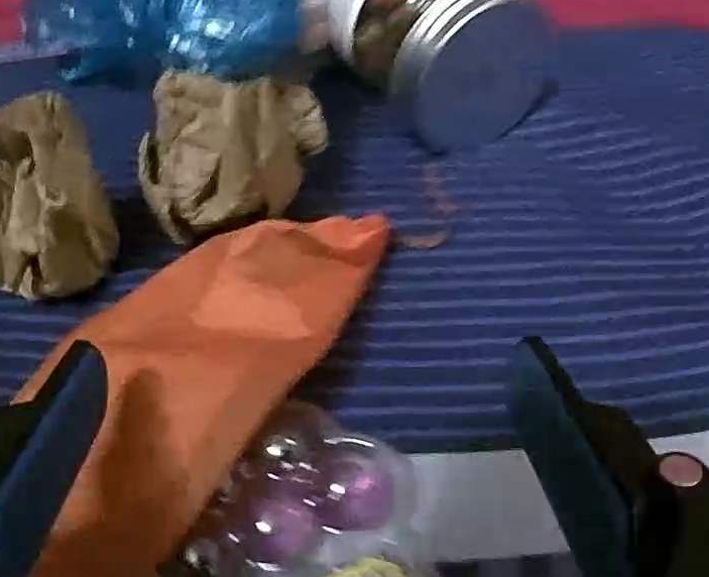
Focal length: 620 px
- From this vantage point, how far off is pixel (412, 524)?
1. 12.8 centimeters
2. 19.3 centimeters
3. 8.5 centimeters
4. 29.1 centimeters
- 1.
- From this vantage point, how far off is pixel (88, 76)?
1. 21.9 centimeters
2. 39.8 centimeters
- 1.
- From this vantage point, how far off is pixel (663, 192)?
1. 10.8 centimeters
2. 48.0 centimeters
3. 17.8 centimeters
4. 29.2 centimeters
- 3.
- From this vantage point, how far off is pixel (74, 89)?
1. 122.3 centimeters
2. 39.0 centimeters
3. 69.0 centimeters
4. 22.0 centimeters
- 4.
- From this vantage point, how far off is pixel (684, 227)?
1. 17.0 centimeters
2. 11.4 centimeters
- 1.
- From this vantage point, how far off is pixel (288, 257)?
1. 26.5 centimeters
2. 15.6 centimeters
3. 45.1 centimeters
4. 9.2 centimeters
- 2.
